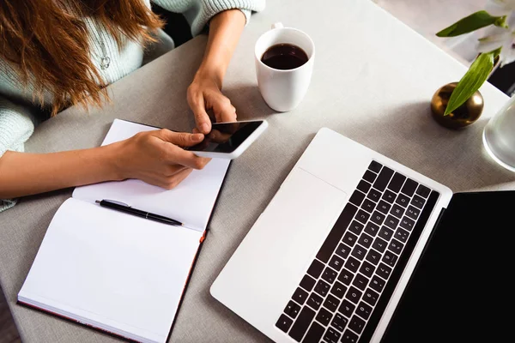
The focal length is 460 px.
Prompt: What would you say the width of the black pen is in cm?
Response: 0.8 cm

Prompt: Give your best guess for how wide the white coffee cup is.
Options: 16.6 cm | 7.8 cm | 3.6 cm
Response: 7.8 cm

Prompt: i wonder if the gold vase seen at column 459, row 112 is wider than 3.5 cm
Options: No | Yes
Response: Yes

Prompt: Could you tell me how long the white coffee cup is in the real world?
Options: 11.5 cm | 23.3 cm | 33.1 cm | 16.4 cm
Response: 11.5 cm

